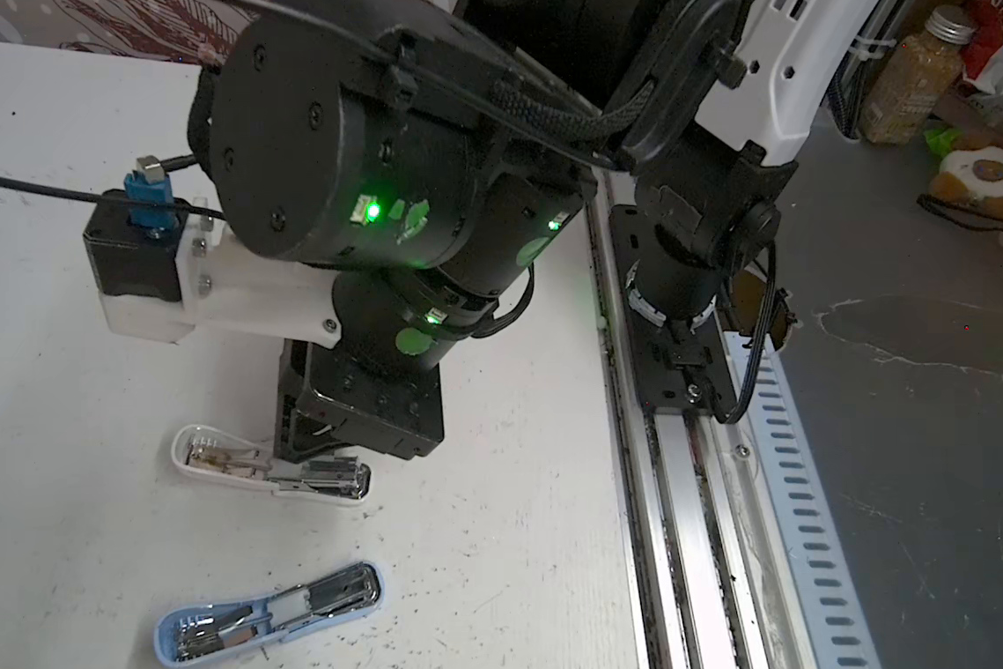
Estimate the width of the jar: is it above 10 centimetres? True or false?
false
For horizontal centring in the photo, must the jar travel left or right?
left
